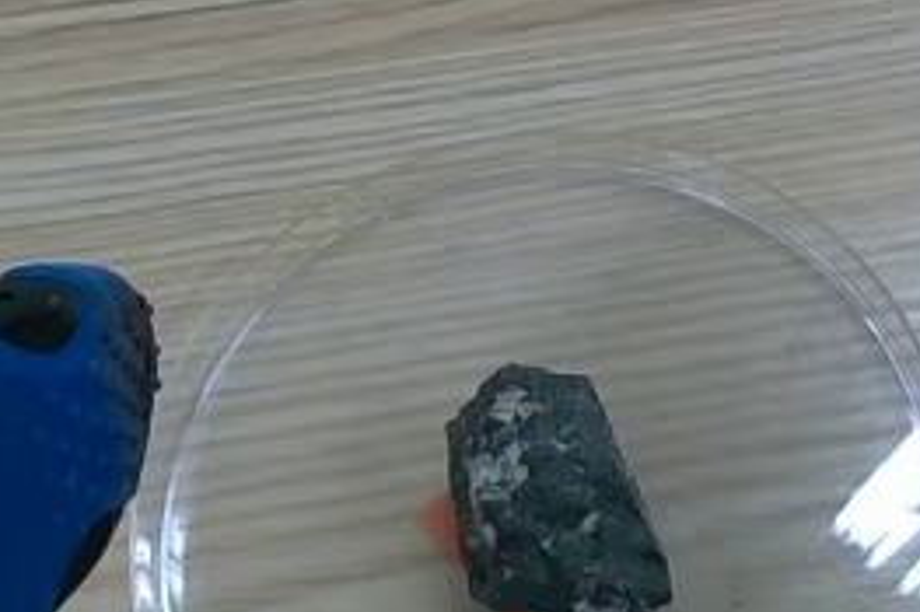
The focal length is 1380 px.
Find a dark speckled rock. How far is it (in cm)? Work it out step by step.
Pixel: (561, 547)
Opposite edges: (461, 540), (626, 472)
Size in pixels = √((626 − 461)² + (540 − 472)²) = 178 px
True size ≈ 1.9 cm
Depth = focal length × true size / size in pixels = 1380 × 1.9 / 178 = 14.7 cm
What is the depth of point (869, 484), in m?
0.161
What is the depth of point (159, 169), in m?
0.193
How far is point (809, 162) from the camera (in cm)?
18.1
